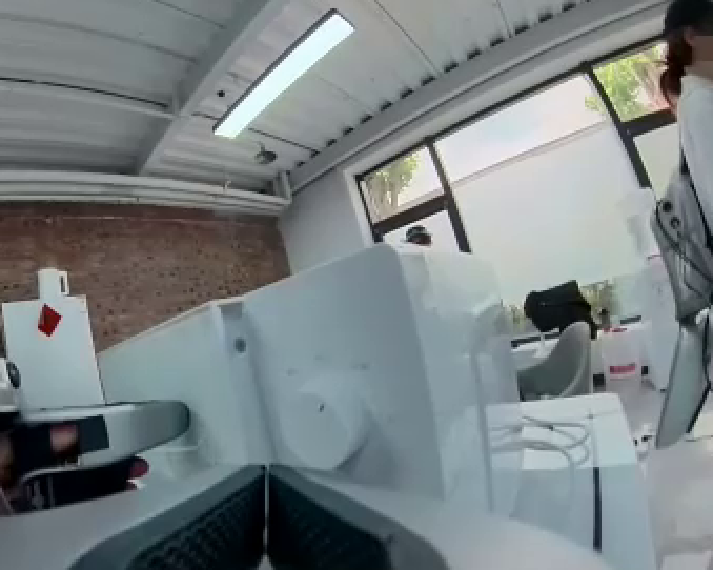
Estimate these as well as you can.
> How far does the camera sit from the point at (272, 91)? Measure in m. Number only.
1.83
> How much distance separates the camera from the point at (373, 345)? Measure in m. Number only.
0.13
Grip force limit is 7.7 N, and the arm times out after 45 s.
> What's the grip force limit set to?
7.7 N
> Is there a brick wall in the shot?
Yes, on the left.
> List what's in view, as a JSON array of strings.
["ceiling light", "brick wall", "windows", "white equipment", "chair", "black item by the chair", "cables", "person in a dark cap", "trees outside", "red diamond-shaped paper"]
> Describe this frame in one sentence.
A tilted view of a bright room with white equipment up close, a brick wall at the left, large windows, and a person in a dark cap at the right edge.
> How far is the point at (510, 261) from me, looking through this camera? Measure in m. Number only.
2.94
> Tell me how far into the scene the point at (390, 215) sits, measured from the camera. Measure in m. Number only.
3.46
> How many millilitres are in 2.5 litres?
2500 mL
